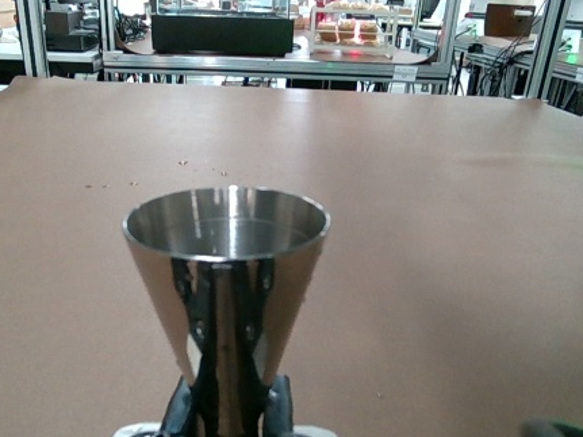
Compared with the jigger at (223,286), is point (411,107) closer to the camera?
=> nope
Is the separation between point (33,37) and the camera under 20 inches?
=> nope
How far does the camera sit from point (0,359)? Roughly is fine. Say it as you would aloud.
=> twelve inches
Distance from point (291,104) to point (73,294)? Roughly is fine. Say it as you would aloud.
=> thirty inches
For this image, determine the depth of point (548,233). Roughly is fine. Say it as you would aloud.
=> twenty-one inches
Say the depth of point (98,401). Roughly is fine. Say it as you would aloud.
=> eleven inches
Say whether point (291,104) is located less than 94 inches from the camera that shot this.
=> yep
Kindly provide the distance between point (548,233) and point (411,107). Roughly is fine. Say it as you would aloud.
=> twenty-four inches
